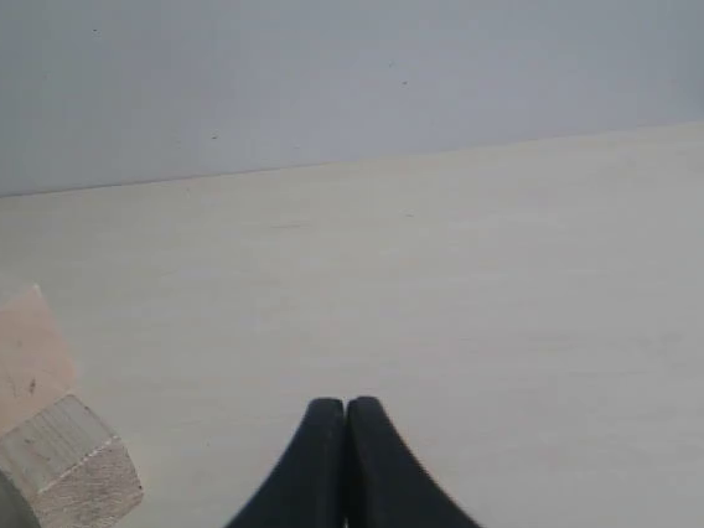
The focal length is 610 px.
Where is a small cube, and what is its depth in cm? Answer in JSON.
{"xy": [65, 470], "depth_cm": 29.4}
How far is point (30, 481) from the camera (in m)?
0.29
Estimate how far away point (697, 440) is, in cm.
33.6
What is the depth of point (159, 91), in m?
0.61
